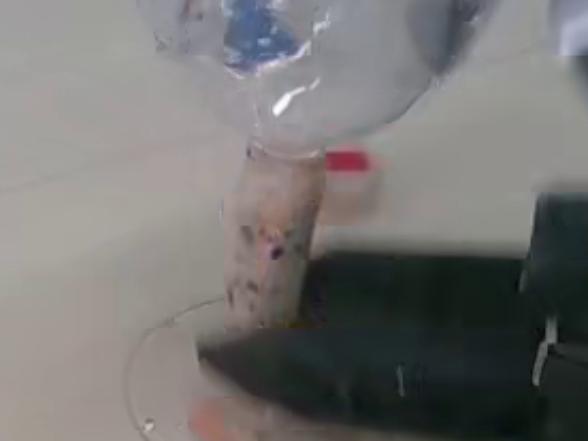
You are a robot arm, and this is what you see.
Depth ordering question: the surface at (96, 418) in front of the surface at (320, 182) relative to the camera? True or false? false
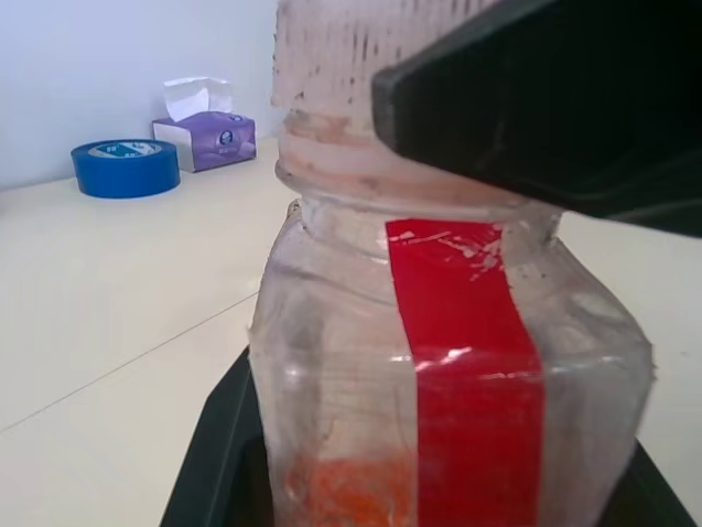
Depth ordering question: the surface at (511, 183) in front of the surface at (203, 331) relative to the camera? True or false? true
